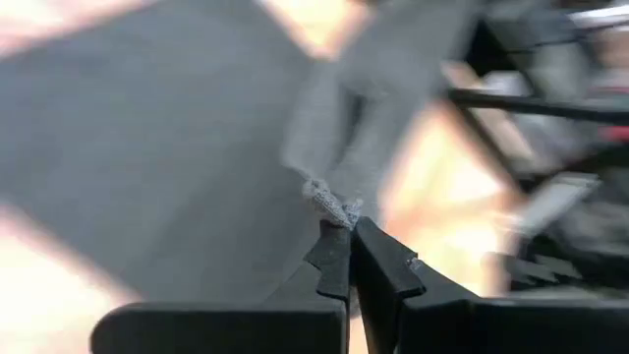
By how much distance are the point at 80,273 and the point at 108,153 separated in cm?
8.8

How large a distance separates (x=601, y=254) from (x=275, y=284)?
2.176 ft

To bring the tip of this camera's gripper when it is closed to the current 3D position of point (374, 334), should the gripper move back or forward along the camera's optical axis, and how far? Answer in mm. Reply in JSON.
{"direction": "back", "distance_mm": 34}

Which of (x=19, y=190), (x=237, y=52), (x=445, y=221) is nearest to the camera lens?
(x=19, y=190)

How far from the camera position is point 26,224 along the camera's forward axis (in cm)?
19.8

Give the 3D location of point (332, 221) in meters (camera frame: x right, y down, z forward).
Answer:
(0.005, 0.013, 0.098)

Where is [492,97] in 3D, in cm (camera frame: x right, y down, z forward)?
(30.9, -14.4, 55.5)

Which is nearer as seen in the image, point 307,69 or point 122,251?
point 122,251

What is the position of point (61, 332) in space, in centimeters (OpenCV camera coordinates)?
(-15.3, 9.1, 18.8)

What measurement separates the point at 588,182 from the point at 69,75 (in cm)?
72.9

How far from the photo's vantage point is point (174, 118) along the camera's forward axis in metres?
0.28

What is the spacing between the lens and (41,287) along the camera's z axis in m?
0.19

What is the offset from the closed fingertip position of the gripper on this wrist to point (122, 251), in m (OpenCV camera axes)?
(-0.146, 0.031, 0.110)

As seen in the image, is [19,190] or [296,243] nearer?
[19,190]

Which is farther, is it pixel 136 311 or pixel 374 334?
pixel 374 334

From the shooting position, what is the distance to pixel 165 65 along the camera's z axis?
29.6 cm

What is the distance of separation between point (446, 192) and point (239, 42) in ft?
1.13

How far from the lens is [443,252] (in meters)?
0.41

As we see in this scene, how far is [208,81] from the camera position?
31.4 cm

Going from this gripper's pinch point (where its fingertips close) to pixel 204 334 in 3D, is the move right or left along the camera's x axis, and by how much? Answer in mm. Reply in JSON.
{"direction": "left", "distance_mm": 23}

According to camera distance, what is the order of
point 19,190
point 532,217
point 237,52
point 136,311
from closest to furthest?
point 136,311
point 19,190
point 237,52
point 532,217

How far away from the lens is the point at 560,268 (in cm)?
60.1

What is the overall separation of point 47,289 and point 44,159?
3.44 inches

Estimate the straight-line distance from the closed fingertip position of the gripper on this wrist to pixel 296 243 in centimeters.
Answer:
19.3

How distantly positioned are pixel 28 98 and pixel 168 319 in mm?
278

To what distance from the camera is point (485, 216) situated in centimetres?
49.5

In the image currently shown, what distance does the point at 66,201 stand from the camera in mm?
214
